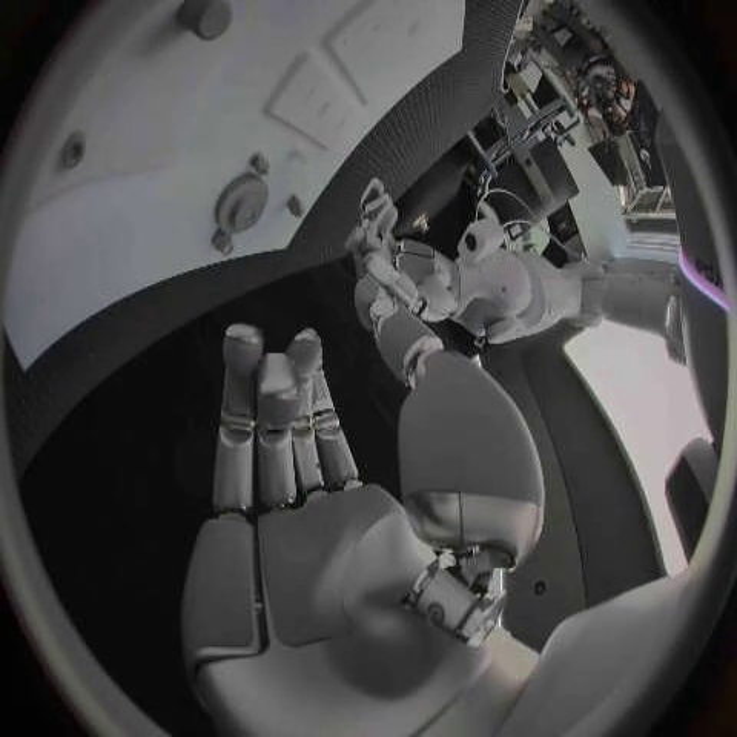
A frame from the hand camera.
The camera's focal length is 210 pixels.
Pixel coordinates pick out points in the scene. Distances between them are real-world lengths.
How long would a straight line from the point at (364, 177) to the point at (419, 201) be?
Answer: 108cm
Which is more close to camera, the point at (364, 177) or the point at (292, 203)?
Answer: the point at (292, 203)
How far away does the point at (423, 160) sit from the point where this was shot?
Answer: 43cm
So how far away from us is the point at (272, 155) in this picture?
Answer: 15cm
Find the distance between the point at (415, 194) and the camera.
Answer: 109cm
